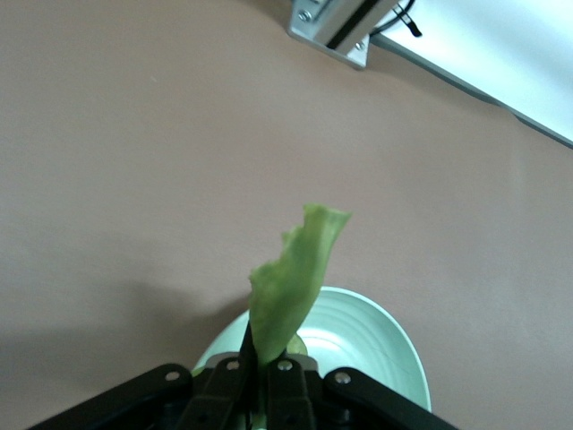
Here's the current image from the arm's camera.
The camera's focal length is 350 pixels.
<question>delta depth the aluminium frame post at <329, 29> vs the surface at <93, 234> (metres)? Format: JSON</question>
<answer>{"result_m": 0.080}</answer>
